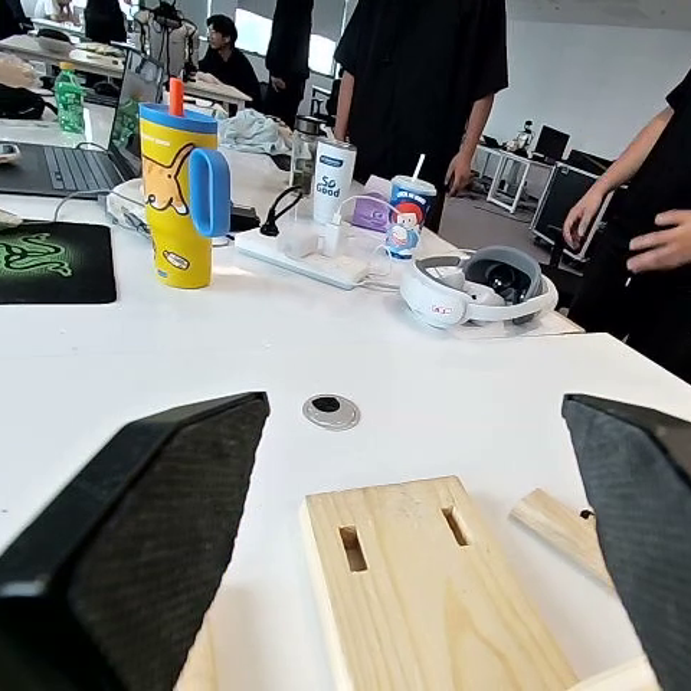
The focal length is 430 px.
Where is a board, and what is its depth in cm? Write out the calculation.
Position in the image: (426, 611)
Opposite edges: (319, 609), (516, 581)
Size in pixels = sqrt((516 - 319)^2 + (609 - 581)^2) = 199 px
Actual size: about 12.8 cm
Distance = focal length * actual size / size in pixels = 430 * 12.8 / 199 = 27.7 cm
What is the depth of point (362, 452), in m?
0.382
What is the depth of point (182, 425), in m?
0.068
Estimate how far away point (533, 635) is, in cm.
26.1
